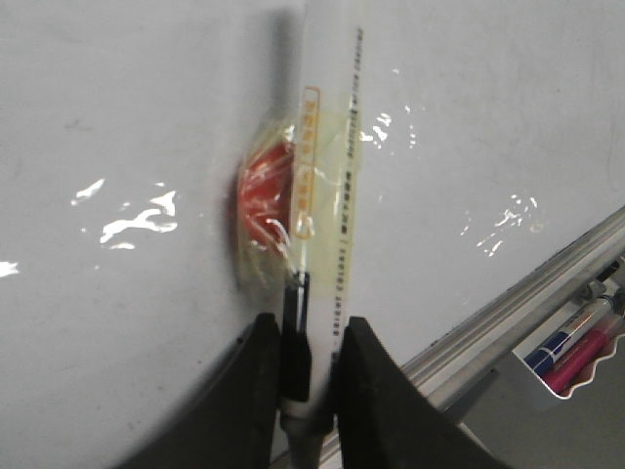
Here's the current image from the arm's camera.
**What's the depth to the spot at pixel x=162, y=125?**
~11.6 cm.

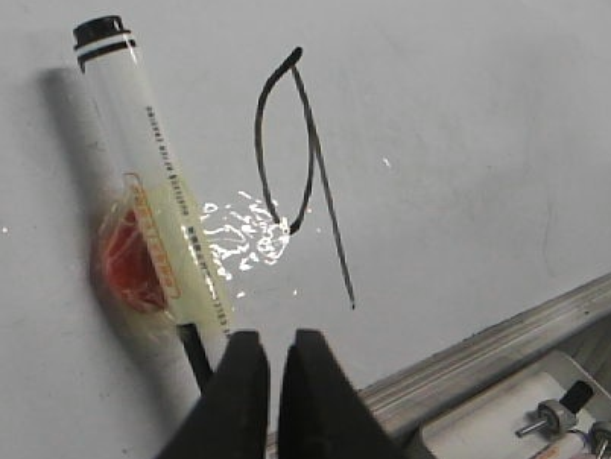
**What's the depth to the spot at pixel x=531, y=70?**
~38.8 cm.

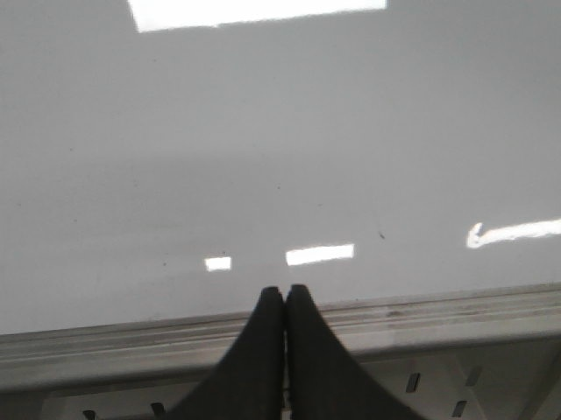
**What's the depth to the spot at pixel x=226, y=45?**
~17.2 cm.

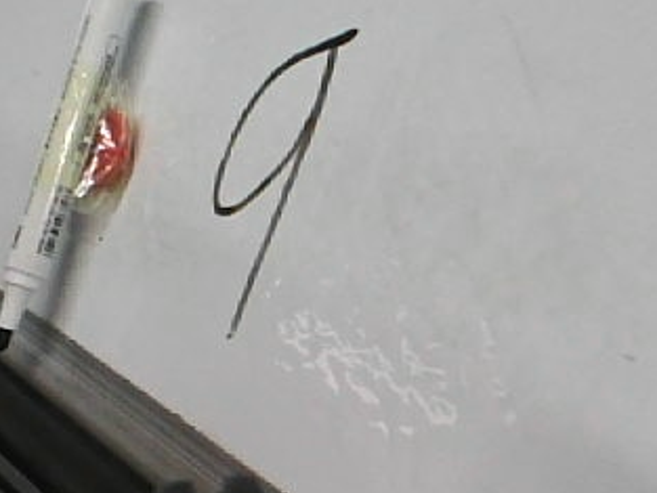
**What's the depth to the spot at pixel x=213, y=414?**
~28.7 cm.

